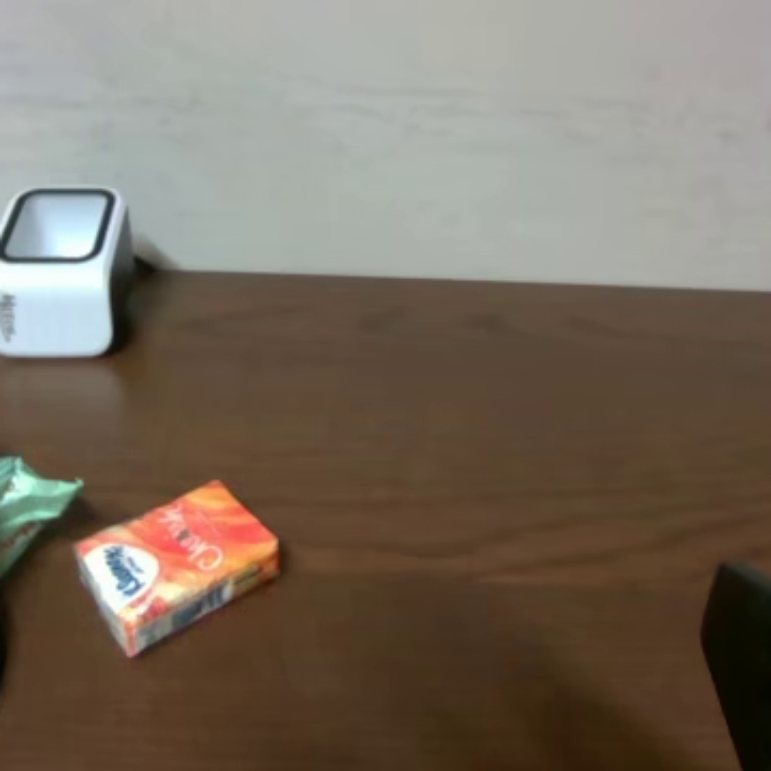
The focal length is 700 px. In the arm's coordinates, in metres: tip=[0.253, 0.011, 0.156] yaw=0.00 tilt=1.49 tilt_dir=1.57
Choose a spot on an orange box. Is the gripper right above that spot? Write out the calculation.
Orange box: pixel (170, 564)
Spot straight below the gripper: below the picture
Gap right in the picture ≈ -0.072 m
Gap up in the picture ≈ 0.146 m
Picture right, in the arm's axes = (cos(yaw), sin(yaw)) = (cos(0.00), sin(0.00)) = (1.000, 0.000)
Picture up, in the arm's axes = (-sin(yaw), cos(yaw)) = (0.000, 1.000)
Move = gap right * picture right + gap up * picture up = -0.072 * (1.000, 0.000) + 0.146 * (0.000, 1.000) = (-0.072, 0.146) m
Goal = tip + move = (0.253, 0.011) + (-0.072, 0.146) = (0.181, 0.157) m
Length of the move = sqrt((-0.072)^2 + 0.146^2) = 0.163 m
Lined up (within 0.02 m)? 0.163 >= 0.02, so no
